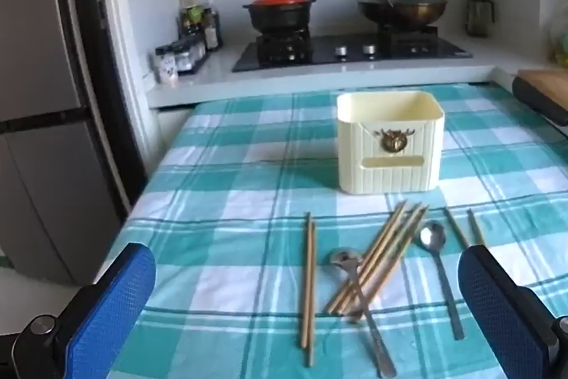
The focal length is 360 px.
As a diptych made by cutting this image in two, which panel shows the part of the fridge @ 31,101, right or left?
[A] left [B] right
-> [A] left
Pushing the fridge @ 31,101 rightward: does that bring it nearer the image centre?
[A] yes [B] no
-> [A] yes
